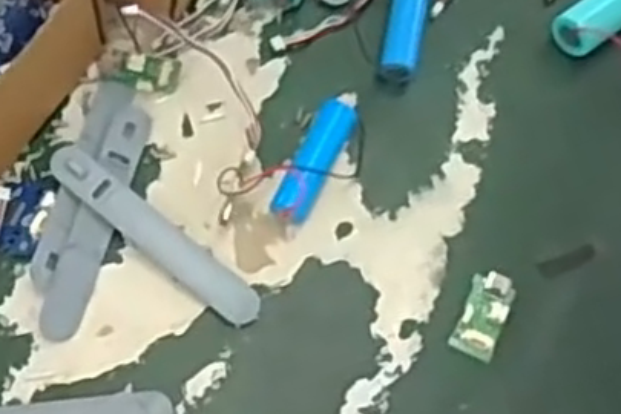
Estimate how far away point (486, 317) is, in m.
0.346
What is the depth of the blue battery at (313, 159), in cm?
36.8
